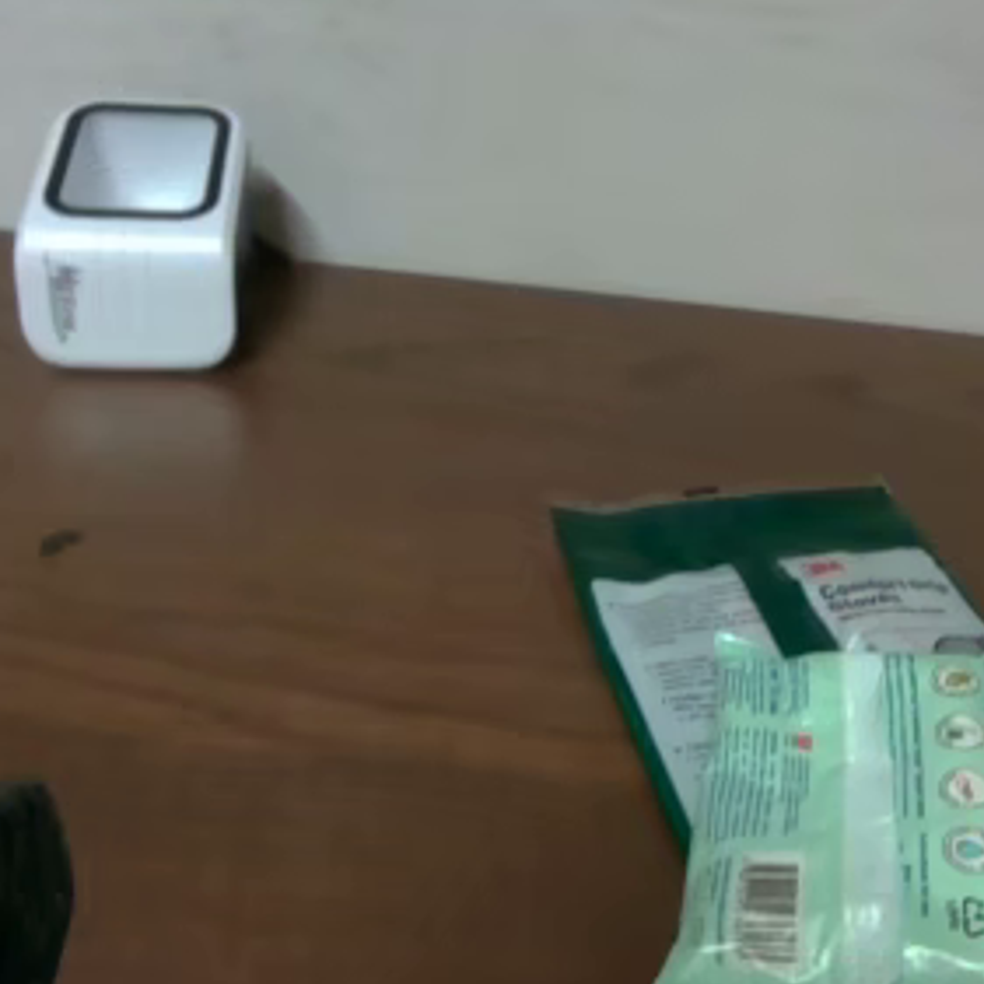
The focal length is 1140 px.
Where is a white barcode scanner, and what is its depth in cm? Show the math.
Position in the image: (127, 232)
Edge pixels: (20, 228), (240, 242)
Size in pixels = sqrt((240 - 20)^2 + (242 - 228)^2) = 220 px
Real size: about 8.8 cm
Distance from the camera = focal length * real size / size in pixels = 1140 * 8.8 / 220 = 45.6 cm
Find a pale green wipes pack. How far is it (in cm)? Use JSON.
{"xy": [852, 936], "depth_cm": 24.3}
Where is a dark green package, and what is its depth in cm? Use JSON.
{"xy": [796, 569], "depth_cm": 39.7}
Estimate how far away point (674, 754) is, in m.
0.321
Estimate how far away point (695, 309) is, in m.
0.610
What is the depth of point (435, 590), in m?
0.387
